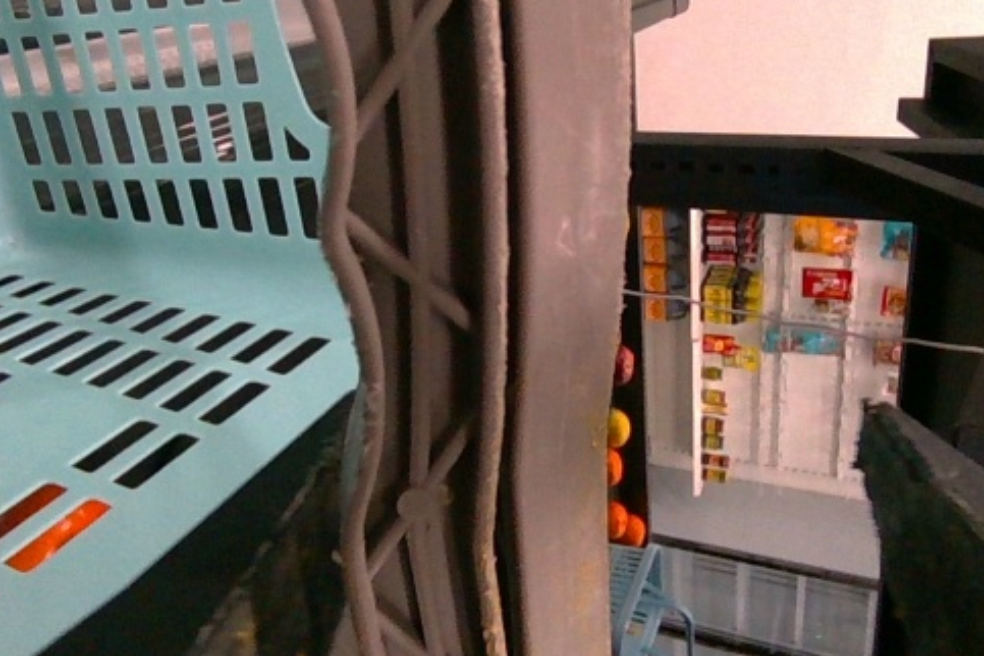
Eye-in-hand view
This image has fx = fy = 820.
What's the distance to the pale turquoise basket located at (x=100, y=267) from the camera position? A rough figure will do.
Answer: 32 centimeters
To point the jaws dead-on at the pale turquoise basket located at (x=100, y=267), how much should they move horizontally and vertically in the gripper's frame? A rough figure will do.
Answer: 19 centimeters to the left, 10 centimeters down
